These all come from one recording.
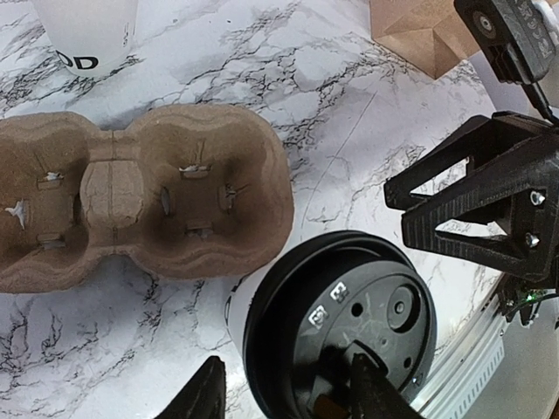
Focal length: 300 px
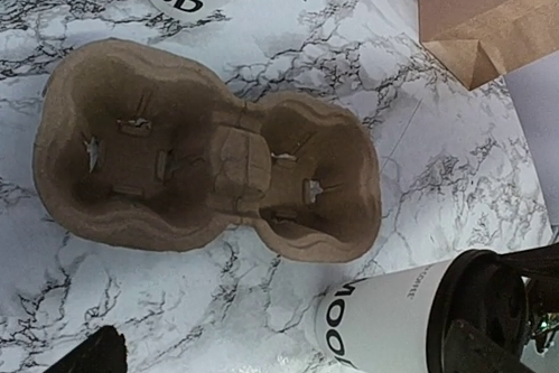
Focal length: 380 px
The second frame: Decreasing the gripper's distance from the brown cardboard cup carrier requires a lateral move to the left.
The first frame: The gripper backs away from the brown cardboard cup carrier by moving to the right.
